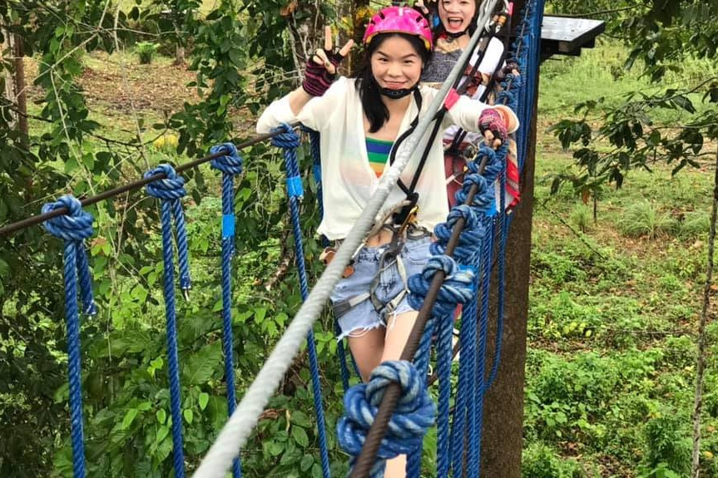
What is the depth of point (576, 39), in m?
3.766
